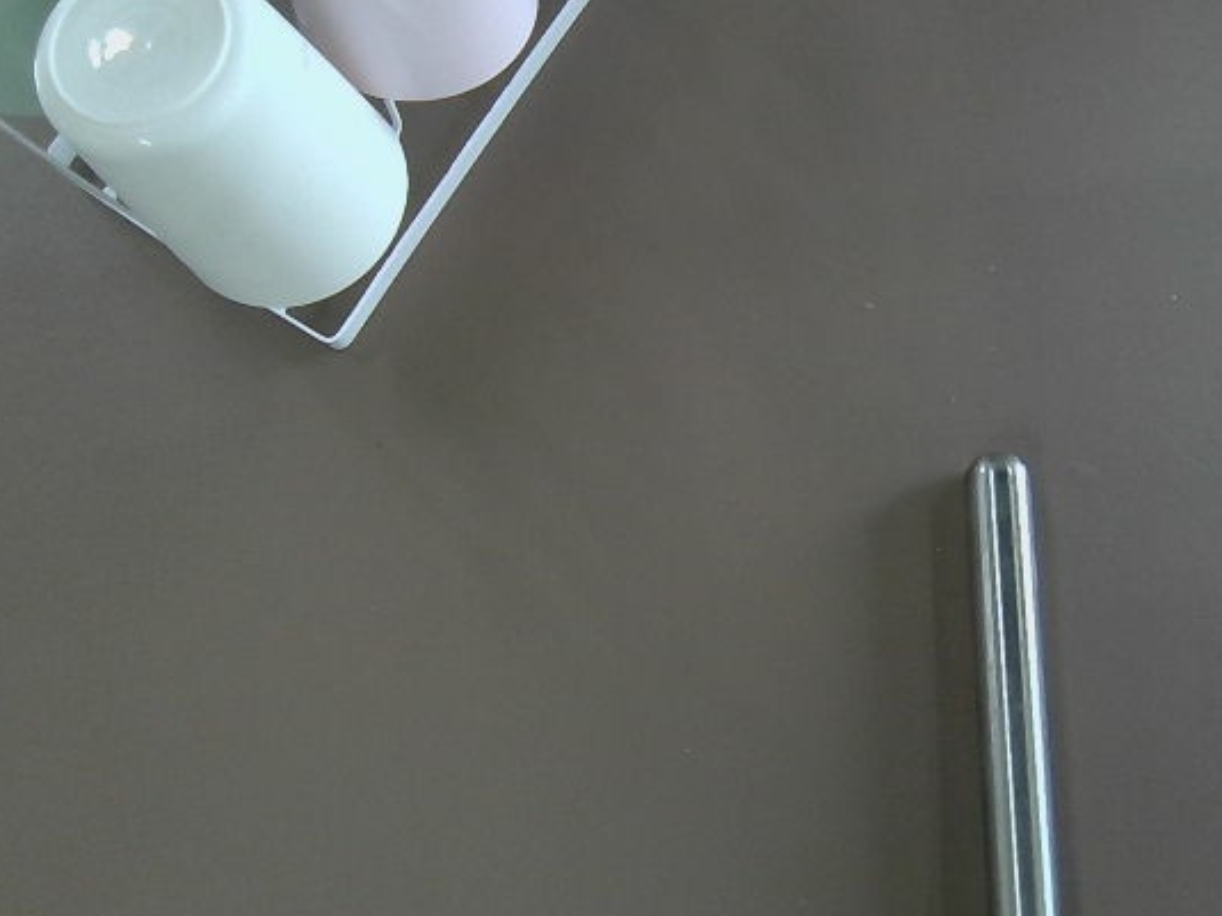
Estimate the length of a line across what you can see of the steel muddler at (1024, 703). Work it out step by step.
Actual size ≈ 2.3 cm
Endpoints: (984, 705), (1048, 702)
Size in the image = √((1048 − 984)² + (705 − 702)²) = 64 px
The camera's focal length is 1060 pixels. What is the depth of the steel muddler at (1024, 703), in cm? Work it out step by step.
Distance from the camera = focal length × actual size / size in the image = 1060 × 2.3 / 64 = 38.1 cm
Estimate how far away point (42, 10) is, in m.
0.279
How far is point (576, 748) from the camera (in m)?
0.392
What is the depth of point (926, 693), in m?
0.401
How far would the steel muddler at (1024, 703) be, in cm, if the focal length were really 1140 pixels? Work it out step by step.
Distance from the camera = focal length × actual size / size in the image = 1140 × 2.3 / 64 = 41.0 cm
